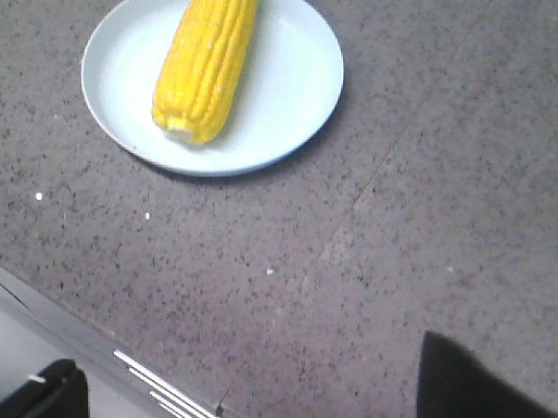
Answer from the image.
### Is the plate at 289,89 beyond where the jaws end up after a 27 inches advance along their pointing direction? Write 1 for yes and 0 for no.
0

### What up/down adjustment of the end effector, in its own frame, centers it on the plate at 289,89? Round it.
up by 0.04 metres

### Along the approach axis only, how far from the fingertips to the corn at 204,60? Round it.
approx. 0.27 metres

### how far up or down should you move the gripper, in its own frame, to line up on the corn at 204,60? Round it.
up by 0.06 metres

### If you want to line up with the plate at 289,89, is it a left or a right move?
right

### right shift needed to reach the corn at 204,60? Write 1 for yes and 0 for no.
0

